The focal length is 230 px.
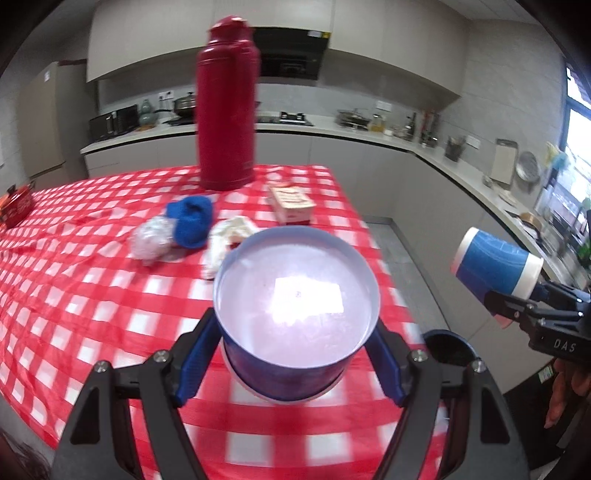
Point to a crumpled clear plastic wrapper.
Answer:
[151, 239]

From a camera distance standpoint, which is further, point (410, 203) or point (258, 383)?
point (410, 203)

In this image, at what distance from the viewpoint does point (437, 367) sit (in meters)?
0.062

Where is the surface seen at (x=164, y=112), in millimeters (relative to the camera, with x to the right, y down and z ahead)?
(-1223, -1373, 1674)

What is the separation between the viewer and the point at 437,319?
4.064 feet

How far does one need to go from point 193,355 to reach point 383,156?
6.220ft

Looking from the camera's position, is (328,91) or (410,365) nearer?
(410,365)

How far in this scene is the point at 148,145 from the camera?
4.567ft

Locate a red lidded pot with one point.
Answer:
(16, 207)

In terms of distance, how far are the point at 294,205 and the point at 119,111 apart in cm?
211.4

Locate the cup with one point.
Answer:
(495,267)

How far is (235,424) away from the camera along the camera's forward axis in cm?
14.0

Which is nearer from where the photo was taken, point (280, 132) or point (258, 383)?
point (258, 383)

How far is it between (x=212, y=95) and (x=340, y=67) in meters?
1.931

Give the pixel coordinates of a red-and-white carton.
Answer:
[292, 204]

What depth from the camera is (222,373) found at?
0.573ft

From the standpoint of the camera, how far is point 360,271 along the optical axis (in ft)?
0.331

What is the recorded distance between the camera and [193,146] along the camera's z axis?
4.791 ft

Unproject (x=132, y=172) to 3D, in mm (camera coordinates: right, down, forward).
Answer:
(-476, -241, 537)

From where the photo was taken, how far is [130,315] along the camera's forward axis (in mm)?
203

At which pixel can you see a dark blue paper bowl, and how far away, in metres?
(295,294), 0.093 metres

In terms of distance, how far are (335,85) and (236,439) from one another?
7.571 feet
